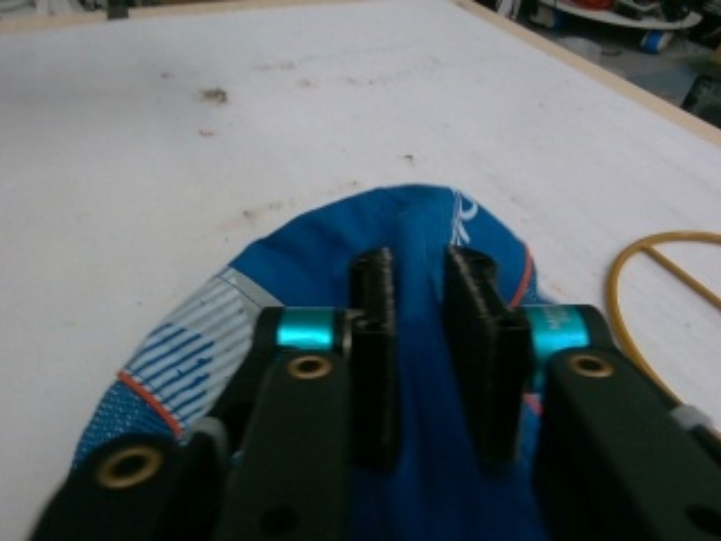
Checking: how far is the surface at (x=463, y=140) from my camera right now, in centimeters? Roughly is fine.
35

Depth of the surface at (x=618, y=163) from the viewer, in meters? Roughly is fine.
0.35

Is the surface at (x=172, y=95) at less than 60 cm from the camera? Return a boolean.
true

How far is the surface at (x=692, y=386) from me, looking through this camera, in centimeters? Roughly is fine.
21

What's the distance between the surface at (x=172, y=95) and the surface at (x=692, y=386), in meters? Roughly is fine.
0.37

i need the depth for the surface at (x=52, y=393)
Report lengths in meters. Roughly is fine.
0.19

